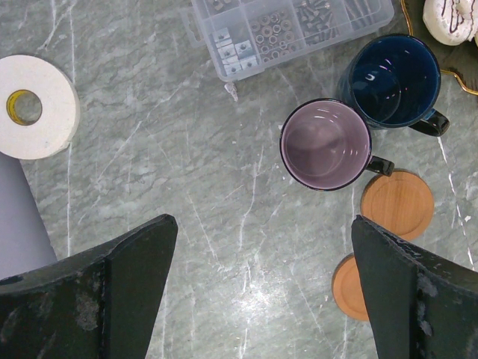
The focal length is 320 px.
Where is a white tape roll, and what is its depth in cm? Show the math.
Position in the image: (21, 75)
Edges: (3, 152), (48, 63)
Apparent size = √((48 - 3)² + (152 - 63)²) = 100 px
Physical size ≈ 11.9 cm
Distance = focal length · physical size / apparent size = 320 · 11.9 / 100 = 38.1 cm
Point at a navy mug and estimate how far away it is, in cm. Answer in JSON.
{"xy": [388, 87], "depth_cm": 38.4}
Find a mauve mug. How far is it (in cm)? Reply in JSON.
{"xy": [325, 136], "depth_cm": 39.1}
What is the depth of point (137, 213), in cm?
40.1
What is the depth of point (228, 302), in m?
0.412
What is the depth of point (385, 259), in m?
0.103
